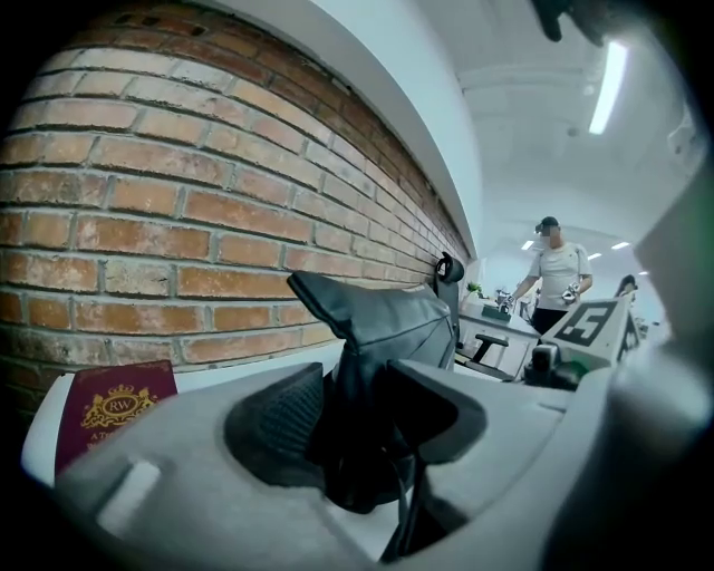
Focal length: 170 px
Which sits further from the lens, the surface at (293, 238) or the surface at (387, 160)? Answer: surface at (387, 160)
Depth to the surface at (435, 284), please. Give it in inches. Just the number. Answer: 30.9
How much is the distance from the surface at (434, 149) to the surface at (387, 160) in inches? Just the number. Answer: 6.9
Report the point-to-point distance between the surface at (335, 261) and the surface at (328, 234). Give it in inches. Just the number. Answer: 2.6
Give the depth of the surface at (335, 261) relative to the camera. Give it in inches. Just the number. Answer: 15.9
